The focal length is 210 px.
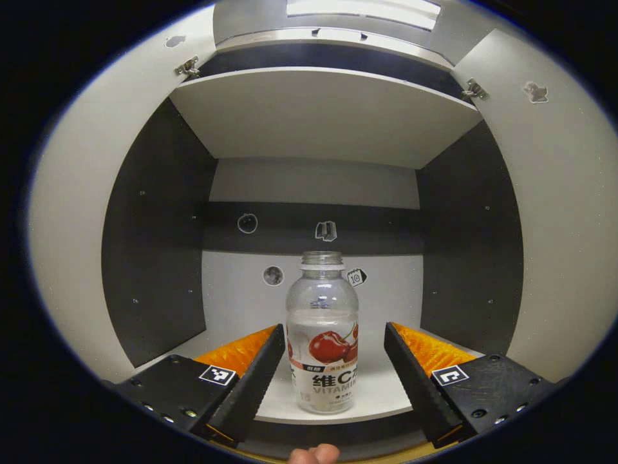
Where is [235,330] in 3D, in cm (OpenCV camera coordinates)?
(-15.8, 22.7, 36.3)

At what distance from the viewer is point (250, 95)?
22.3 cm

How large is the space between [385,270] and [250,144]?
395 mm

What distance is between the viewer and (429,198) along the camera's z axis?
380 millimetres

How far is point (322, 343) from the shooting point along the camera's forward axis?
0.425ft

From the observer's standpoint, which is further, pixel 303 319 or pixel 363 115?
pixel 363 115

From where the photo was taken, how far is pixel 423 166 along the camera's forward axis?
39.9 centimetres

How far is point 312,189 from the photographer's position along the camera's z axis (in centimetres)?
40.4

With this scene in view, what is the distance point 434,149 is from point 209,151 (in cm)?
46.1

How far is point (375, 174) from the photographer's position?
416mm

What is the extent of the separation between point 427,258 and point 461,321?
17.5cm

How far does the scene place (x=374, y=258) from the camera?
391 millimetres

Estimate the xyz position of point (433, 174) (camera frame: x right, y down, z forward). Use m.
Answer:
(0.257, -0.141, 0.358)

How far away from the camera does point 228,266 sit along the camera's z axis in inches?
14.87

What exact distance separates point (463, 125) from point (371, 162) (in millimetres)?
223

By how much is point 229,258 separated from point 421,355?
0.368 m

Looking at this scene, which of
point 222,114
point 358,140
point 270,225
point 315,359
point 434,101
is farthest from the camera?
point 270,225

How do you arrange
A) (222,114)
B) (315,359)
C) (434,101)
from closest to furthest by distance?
(315,359) < (434,101) < (222,114)

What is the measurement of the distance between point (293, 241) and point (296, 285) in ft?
0.756

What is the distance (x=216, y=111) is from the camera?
25.2cm

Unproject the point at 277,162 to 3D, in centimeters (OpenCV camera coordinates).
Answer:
(-6.9, -16.4, 40.9)

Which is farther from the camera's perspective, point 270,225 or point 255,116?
point 270,225

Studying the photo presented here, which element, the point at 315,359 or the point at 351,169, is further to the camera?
the point at 351,169
